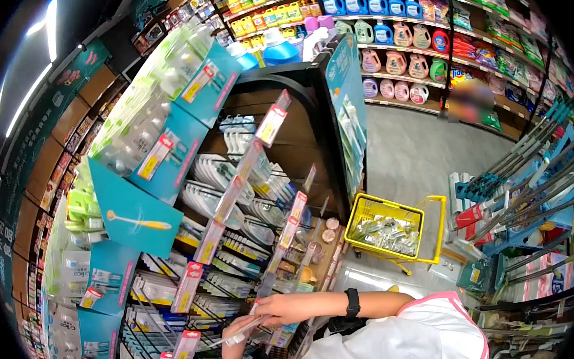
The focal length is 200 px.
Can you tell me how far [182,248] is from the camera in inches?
20.32

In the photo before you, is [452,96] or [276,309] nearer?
[276,309]

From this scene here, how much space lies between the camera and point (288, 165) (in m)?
1.064

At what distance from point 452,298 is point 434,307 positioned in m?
0.052

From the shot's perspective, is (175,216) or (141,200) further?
(175,216)

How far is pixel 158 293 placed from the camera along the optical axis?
418mm

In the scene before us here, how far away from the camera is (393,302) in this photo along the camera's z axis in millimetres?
309

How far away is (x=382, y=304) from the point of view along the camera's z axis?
31.0cm

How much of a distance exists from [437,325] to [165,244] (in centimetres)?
49.7

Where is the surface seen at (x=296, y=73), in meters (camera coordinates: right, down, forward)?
(0.026, -0.303, 0.521)

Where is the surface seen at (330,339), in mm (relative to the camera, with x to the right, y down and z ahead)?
(87, 321, 310)

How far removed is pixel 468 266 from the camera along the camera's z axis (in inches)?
40.90

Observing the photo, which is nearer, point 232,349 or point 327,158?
point 232,349

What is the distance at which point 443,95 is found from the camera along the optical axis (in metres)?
1.754

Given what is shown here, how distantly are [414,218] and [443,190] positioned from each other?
1.024 metres

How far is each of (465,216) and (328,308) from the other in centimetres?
150.0

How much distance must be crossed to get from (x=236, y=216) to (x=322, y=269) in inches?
29.22

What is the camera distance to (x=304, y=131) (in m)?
0.856

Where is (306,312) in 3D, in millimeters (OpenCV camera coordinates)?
(35, 246, 318)

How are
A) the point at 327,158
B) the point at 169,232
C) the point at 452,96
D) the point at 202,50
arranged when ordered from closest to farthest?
the point at 169,232
the point at 202,50
the point at 327,158
the point at 452,96

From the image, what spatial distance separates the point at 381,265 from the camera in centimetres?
134.0

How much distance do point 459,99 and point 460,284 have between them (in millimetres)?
2063

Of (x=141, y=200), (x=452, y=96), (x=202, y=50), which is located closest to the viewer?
(x=141, y=200)
